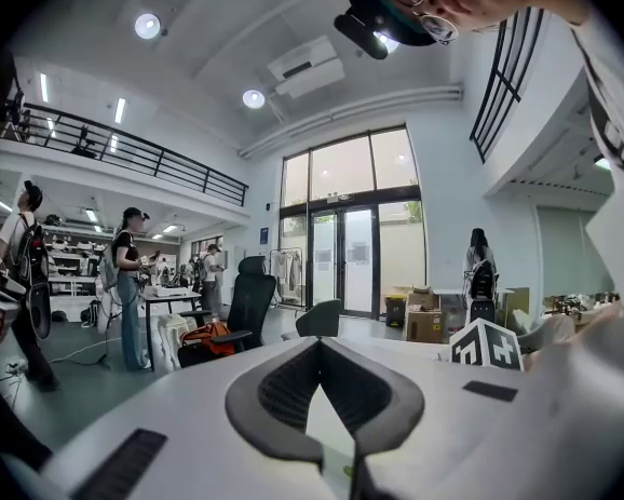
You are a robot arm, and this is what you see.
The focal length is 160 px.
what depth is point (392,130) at 322.6cm.
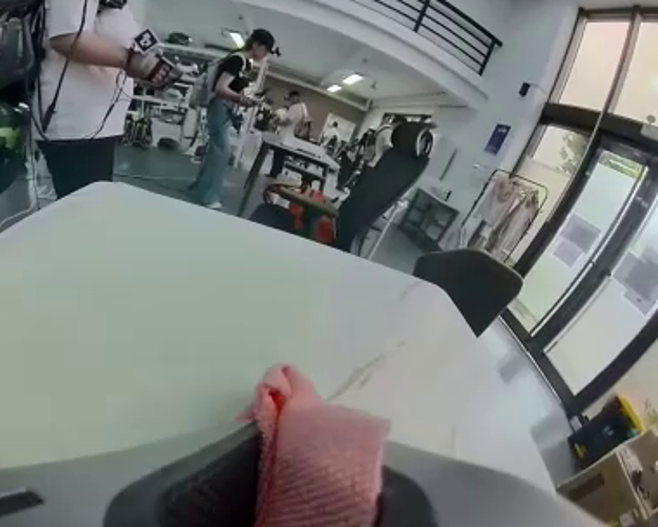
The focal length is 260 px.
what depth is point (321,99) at 535.3cm.
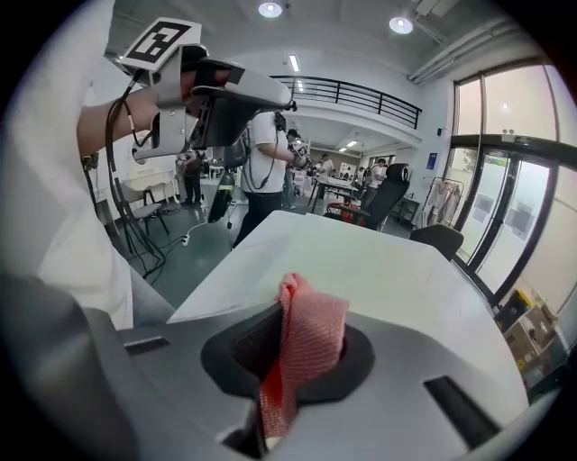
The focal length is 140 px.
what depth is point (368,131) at 347.6cm.
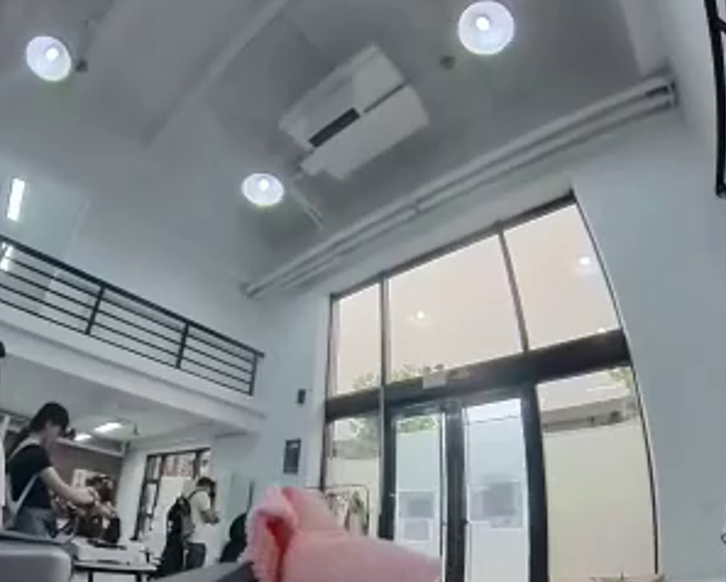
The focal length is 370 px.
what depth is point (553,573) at 244.6cm.
